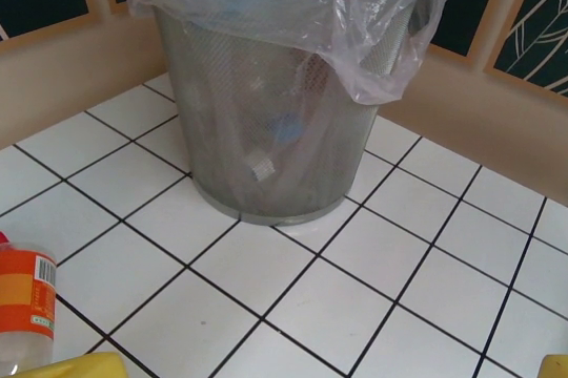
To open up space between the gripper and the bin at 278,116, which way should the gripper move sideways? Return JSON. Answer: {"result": "right"}
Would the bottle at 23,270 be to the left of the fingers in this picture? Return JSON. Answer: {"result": true}
